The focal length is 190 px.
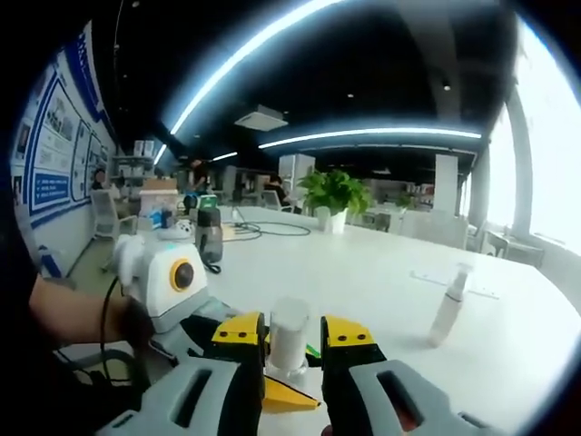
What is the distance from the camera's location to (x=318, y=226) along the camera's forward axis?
3.620 ft

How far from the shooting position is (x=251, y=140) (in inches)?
182.33

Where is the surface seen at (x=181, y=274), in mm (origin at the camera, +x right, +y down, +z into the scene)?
(-95, 41, 130)

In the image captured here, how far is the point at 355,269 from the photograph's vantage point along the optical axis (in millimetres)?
498

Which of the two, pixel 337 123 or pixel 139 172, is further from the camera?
pixel 139 172

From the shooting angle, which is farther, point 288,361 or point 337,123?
point 337,123

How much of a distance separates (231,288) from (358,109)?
3.480 metres

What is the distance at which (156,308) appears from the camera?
0.105 meters

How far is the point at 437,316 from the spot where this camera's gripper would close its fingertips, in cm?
21.0

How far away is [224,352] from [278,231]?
2.779 feet

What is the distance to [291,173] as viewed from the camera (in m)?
5.261

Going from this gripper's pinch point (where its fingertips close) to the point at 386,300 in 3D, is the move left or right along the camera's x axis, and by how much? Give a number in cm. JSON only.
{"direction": "right", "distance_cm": 16.0}

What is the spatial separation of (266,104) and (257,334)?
12.389 feet

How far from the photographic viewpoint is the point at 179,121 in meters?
3.239

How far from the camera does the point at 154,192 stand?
0.816 meters

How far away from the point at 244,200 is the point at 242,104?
9.278 feet

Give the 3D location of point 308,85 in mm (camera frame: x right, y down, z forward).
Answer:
(132, -2127, 2415)

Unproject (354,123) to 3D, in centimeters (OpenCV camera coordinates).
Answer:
(108.9, -198.6, 335.6)

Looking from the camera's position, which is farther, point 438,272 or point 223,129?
point 223,129

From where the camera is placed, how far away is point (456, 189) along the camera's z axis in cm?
338.3

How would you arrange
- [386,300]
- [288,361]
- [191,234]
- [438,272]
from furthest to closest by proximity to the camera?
[191,234], [438,272], [386,300], [288,361]

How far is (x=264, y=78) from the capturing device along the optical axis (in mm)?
2280

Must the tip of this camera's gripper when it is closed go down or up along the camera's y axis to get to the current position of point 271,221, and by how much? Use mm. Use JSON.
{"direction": "up", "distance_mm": 73}

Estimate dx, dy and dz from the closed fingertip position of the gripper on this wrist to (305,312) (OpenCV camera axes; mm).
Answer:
(-8, -2, -20)

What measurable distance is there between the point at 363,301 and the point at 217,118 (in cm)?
447.2

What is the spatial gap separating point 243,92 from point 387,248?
10.866 ft

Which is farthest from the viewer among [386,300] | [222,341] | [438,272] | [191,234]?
[191,234]
